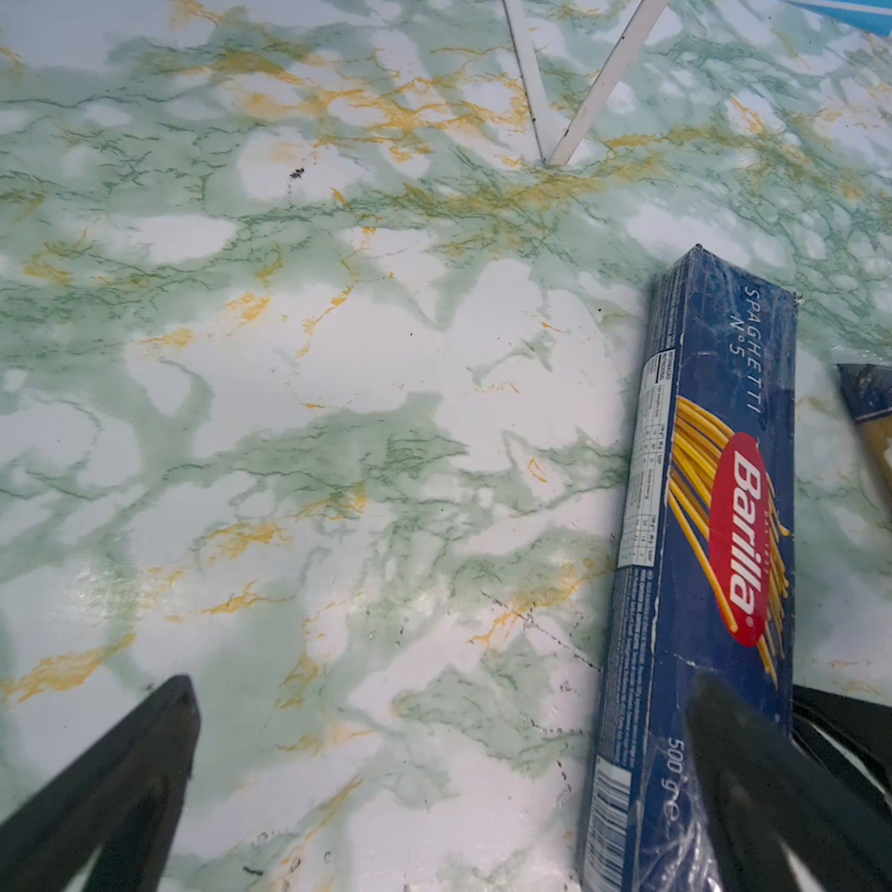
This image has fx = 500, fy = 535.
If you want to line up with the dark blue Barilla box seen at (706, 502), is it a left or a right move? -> Right
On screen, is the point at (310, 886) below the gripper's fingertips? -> Yes
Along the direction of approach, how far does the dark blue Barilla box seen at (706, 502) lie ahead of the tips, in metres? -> 0.107 m
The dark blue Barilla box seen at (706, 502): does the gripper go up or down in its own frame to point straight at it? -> Down
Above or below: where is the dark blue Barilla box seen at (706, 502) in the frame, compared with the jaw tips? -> Above
